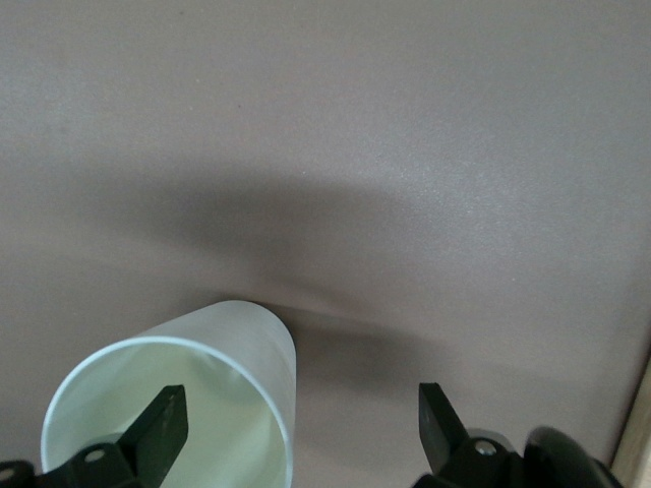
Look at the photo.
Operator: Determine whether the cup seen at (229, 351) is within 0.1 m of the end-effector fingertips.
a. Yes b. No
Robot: a. Yes
